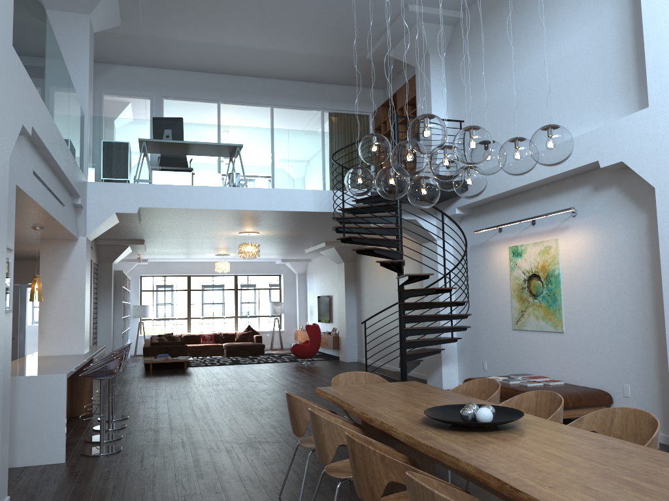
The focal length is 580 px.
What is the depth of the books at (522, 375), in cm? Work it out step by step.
Edge pixels: (509, 376), (533, 374)
True size ≈ 32.6 cm
Size in the image = √((533 − 509)² + (376 − 374)²) = 24 px
Distance = focal length × true size ÷ size in the image = 580 × 32.6 ÷ 24 = 787.8 cm
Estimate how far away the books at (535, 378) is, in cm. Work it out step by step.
Edge pixels: (523, 378), (549, 378)
True size ≈ 34.0 cm
Size in the image = 549 − 523 = 26 px
Distance = focal length × true size ÷ size in the image = 580 × 34.0 ÷ 26 = 758.5 cm
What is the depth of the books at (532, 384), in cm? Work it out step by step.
Edge pixels: (520, 384), (543, 383)
True size ≈ 28.1 cm
Size in the image = √((543 − 520)² + (384 − 383)²) = 23 px
Distance = focal length × true size ÷ size in the image = 580 × 28.1 ÷ 23 = 708.6 cm
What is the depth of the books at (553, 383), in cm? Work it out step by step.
Edge pixels: (542, 382), (564, 382)
True size ≈ 27.2 cm
Size in the image = 564 − 542 = 22 px
Distance = focal length × true size ÷ size in the image = 580 × 27.2 ÷ 22 = 717.1 cm
